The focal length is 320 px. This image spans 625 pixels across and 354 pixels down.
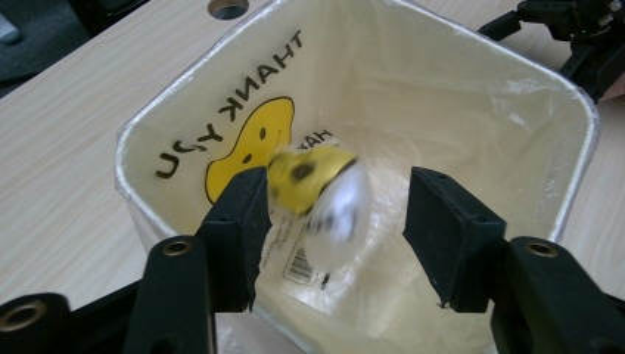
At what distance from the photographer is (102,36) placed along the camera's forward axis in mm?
357

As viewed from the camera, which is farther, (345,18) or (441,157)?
(441,157)

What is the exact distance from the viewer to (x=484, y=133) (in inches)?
7.18

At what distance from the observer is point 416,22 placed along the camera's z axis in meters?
0.17

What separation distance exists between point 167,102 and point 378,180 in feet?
0.58

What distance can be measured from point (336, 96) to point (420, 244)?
160 millimetres

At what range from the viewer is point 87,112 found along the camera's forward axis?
1.010 ft

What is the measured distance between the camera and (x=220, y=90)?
162 mm

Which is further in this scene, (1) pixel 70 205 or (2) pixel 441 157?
(1) pixel 70 205

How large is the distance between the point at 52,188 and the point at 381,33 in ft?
0.96

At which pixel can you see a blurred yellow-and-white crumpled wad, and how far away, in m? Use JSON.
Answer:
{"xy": [320, 195], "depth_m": 0.188}

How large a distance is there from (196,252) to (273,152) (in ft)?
0.55

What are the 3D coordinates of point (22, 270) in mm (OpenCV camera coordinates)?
(-219, 72, 241)

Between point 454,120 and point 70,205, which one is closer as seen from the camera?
point 454,120

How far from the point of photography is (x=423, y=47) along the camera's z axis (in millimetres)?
174

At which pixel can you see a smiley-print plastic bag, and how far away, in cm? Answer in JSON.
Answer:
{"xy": [582, 133], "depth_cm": 13.1}

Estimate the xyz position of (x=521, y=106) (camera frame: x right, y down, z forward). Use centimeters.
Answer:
(10.5, -3.5, 15.8)

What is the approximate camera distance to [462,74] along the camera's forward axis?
0.557 ft

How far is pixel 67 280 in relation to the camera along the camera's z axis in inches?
9.38
